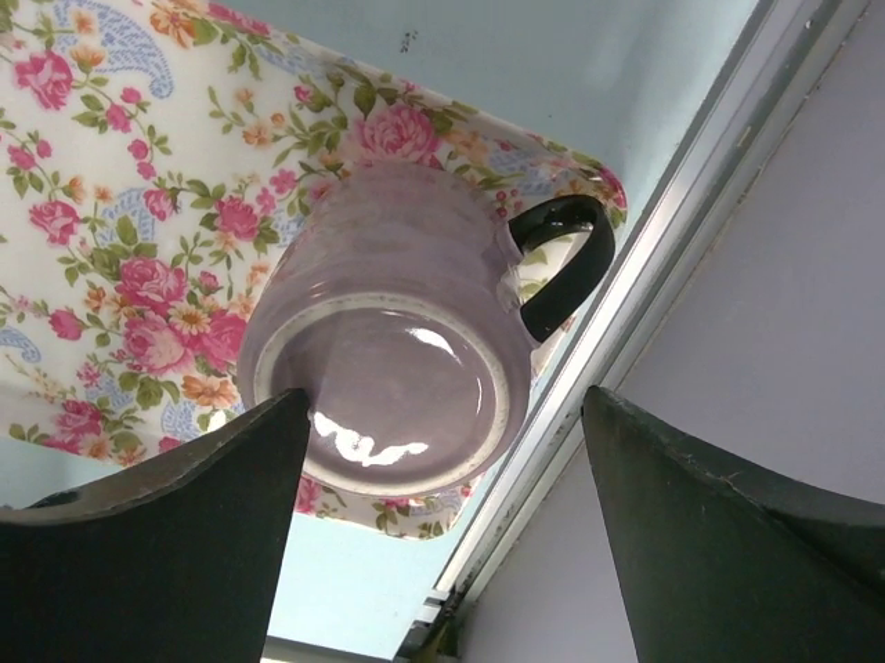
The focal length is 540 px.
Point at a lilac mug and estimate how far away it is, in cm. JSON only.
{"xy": [389, 314], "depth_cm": 12.8}
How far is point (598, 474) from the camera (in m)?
0.134
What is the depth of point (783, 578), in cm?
6.1
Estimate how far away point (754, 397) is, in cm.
19.2
